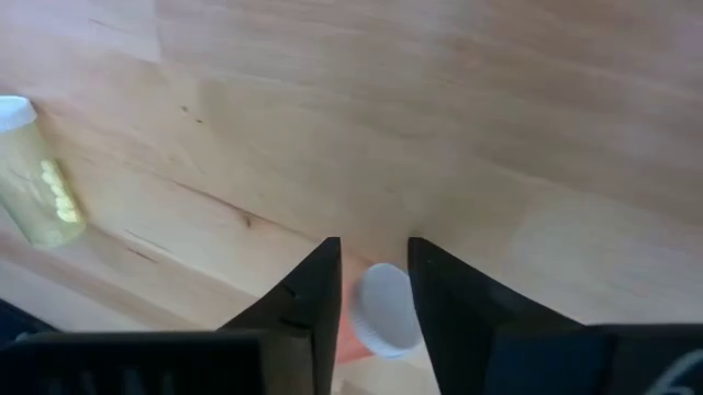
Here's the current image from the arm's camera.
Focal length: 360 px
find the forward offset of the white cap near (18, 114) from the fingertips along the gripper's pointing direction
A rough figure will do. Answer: The white cap near (18, 114) is 5 centimeters ahead.
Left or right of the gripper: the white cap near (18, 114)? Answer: It's left for the white cap near (18, 114).
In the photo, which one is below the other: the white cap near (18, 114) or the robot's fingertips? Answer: The robot's fingertips appear below the white cap near (18, 114) in the photo.
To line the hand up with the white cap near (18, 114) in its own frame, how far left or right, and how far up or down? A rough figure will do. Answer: Shift 14 centimeters to the left and 4 centimeters up.
